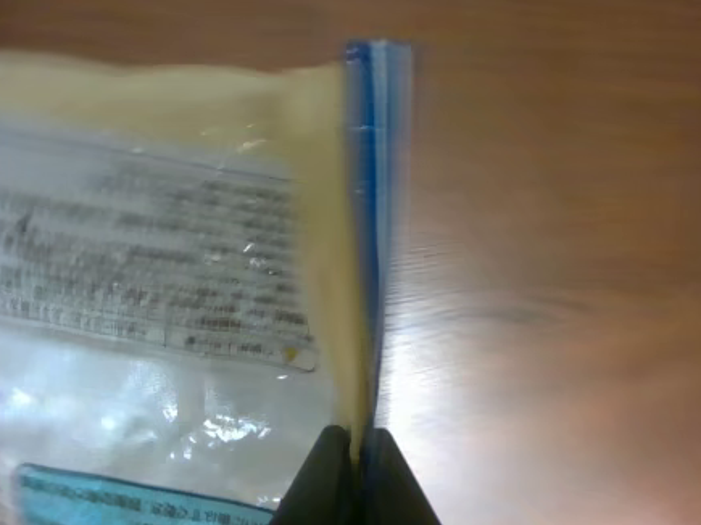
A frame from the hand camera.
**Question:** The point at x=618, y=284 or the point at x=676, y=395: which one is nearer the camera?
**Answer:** The point at x=618, y=284 is closest.

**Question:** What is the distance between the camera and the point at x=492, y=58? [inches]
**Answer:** Estimated at 9.9 inches.

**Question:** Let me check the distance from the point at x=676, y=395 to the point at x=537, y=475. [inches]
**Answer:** Somewhere around 5.6 inches.

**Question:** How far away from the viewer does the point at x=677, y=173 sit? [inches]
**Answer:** I'd say 13.1 inches.

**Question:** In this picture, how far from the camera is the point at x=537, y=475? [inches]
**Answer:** Its depth is about 14.5 inches.

